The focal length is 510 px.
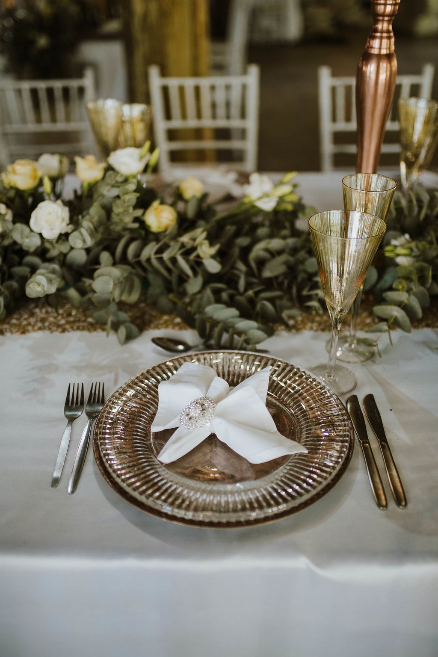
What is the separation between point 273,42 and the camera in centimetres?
873

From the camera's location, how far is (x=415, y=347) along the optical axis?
2.78ft

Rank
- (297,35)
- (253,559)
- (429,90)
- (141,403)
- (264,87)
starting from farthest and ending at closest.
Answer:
(297,35), (264,87), (429,90), (141,403), (253,559)

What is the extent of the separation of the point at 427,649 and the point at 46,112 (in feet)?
7.59

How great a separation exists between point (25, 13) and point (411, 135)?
354cm

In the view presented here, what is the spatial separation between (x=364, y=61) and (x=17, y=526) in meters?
0.82

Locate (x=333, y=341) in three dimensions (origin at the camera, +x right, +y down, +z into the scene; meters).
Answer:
(0.16, 0.02, 0.72)

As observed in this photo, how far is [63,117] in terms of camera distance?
2.42 meters

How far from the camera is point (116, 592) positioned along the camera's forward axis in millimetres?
523

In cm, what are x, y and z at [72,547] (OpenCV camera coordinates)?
(-15, 22, 52)

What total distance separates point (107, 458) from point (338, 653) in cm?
33

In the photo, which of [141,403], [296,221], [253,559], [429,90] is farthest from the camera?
[429,90]

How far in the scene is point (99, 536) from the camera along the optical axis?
53cm

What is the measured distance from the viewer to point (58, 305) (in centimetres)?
94

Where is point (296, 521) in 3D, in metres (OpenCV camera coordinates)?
(0.08, 0.20, 0.54)

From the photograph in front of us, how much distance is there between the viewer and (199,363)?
0.73m

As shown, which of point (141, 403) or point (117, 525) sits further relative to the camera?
point (141, 403)

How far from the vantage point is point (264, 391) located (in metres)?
0.64

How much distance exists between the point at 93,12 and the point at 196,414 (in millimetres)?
4555

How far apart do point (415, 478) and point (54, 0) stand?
449 cm

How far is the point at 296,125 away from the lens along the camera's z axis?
4.89 m

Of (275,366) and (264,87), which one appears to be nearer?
(275,366)

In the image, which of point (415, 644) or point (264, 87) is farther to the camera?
point (264, 87)
